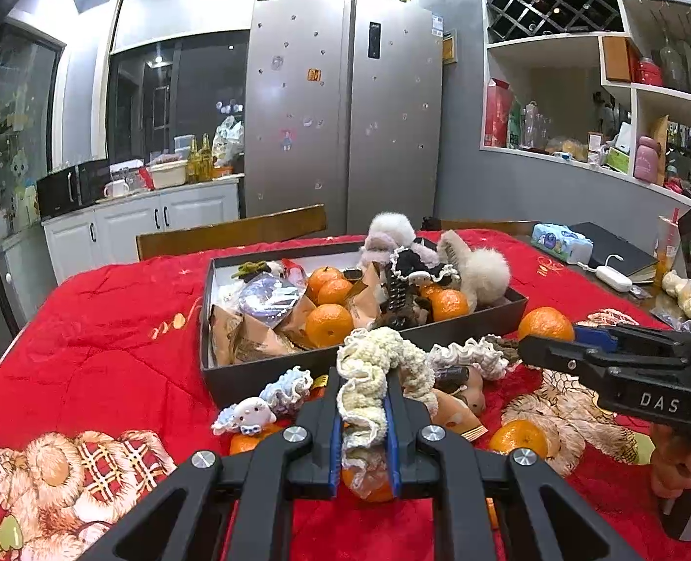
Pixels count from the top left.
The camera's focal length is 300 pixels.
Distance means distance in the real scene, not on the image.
Going straight from the spot at (484,323) to the spot at (460,259) covers 8.3 cm.
The range from the camera to the spot at (472,170) is 121.1 cm.
When the spot at (460,259) and the spot at (446,386) are compared by distance to the camera, the closer is the spot at (446,386).
Ranking the spot at (205,430) and the spot at (457,170) by depth, the farther comes out as the spot at (457,170).
The distance from the camera to the spot at (296,91) is 103.4 cm.
The spot at (484,323) has a depth from the camera of 26.2 cm.
